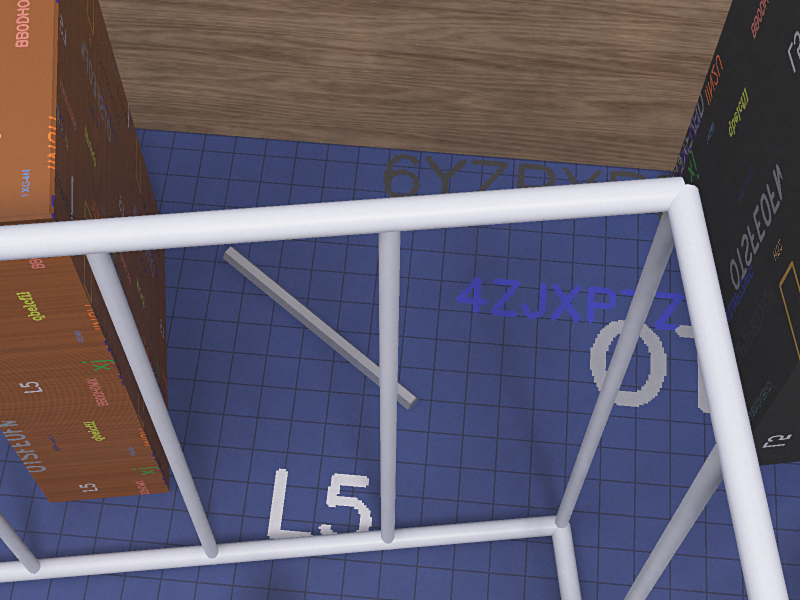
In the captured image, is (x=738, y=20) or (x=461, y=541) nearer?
(x=738, y=20)

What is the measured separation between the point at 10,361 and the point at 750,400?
0.209m

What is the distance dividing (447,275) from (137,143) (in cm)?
11.3

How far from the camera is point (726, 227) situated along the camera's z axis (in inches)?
16.12

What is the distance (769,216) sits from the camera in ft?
1.216

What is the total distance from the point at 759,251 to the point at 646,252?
3.42 inches

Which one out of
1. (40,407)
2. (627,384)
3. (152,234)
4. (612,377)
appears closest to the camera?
(152,234)

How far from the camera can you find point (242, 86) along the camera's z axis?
4.113 feet

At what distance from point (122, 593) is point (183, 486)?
0.250 feet

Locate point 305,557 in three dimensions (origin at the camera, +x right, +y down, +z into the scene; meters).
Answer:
(-0.029, 0.078, 0.418)

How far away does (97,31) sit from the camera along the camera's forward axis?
35.5cm

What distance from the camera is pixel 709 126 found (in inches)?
16.39

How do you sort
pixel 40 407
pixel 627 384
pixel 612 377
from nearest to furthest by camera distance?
1. pixel 612 377
2. pixel 40 407
3. pixel 627 384

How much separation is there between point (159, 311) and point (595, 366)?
14.1cm

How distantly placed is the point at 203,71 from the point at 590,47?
35.7cm

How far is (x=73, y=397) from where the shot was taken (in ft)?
1.168

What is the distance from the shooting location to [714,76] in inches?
16.00

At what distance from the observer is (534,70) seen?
1.265 meters

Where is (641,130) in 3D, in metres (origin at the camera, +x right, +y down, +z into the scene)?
(0.216, -0.152, 1.236)

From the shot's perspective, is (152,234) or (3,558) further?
(3,558)

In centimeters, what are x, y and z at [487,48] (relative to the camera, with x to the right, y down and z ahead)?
(8.1, -23.3, 127.6)

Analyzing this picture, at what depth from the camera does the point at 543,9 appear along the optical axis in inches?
51.06

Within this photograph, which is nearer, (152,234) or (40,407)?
(152,234)
